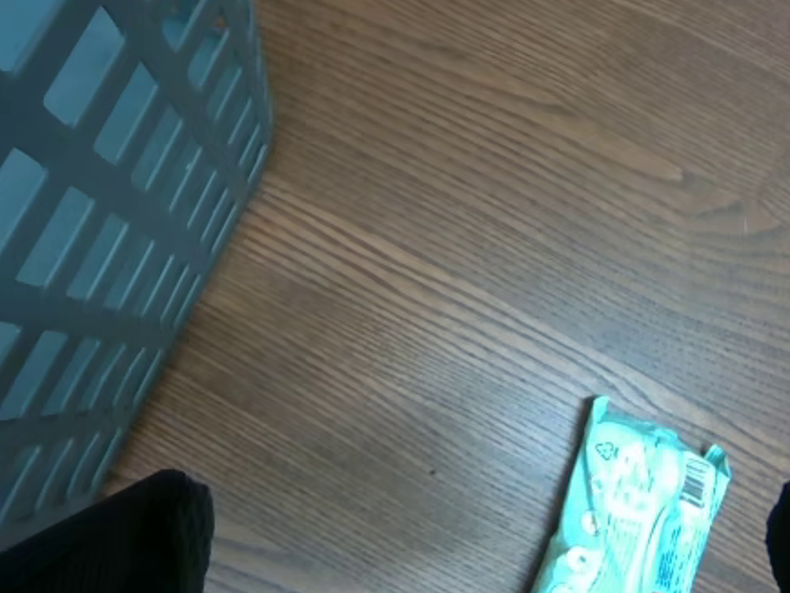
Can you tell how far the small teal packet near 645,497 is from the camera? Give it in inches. 11.5 in
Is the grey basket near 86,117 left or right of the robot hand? left
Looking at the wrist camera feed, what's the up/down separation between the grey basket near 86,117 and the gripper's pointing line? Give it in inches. up: 1.9 in
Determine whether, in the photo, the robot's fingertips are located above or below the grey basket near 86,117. below
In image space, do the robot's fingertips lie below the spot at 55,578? no
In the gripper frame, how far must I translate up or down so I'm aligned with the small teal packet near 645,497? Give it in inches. down: 5.7 in
